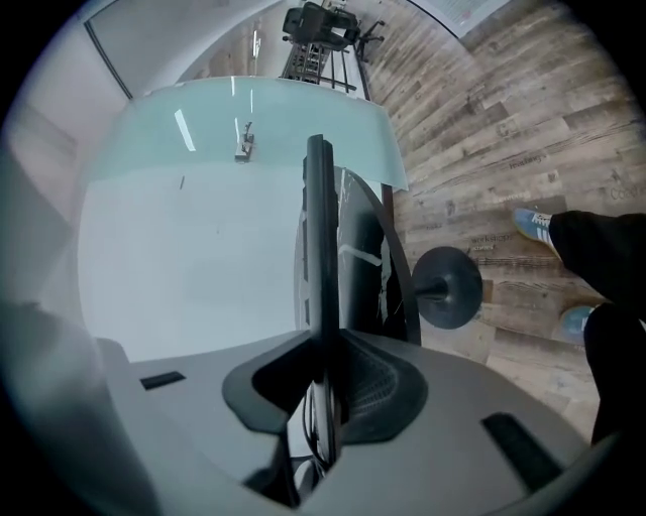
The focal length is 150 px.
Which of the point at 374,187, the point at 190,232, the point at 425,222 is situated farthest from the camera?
the point at 374,187

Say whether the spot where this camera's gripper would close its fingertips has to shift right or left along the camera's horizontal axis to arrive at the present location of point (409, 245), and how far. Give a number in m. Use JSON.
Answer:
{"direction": "right", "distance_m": 0.548}

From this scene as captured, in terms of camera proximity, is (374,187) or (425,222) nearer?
(425,222)

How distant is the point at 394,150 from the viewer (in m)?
0.945

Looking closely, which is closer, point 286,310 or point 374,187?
point 286,310

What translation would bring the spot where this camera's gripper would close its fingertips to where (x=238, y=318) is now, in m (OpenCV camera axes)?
(-0.489, 0.297, 0.643)

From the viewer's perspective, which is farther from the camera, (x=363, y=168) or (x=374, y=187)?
(x=374, y=187)

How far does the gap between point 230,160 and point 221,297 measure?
0.791 metres

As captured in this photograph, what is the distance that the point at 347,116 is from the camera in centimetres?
84.8

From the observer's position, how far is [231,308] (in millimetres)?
741

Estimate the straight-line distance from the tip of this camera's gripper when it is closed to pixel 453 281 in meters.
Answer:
0.798

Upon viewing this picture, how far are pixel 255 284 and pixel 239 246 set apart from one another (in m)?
0.226

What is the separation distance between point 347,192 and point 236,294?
82.0 cm

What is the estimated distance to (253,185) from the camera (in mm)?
769

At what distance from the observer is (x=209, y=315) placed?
699 millimetres

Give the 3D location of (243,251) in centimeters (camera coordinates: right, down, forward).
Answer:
(-45.1, -2.8, 76.4)

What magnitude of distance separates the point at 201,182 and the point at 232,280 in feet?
1.958

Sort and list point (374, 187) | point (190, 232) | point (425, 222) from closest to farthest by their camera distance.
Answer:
1. point (190, 232)
2. point (425, 222)
3. point (374, 187)

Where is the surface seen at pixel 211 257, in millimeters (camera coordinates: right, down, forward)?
(-627, 5, 711)

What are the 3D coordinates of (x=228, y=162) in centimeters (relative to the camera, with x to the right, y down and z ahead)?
(-57.7, -55.1, 71.8)

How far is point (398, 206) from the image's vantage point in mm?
1018

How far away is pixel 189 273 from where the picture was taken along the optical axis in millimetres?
669

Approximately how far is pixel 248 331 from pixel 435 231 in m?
1.200

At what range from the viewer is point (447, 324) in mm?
629

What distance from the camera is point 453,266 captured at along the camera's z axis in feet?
2.037

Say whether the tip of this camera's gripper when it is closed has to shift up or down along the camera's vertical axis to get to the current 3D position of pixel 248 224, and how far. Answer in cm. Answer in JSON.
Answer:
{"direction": "up", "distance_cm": 23.0}

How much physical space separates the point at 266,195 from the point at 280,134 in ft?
1.157
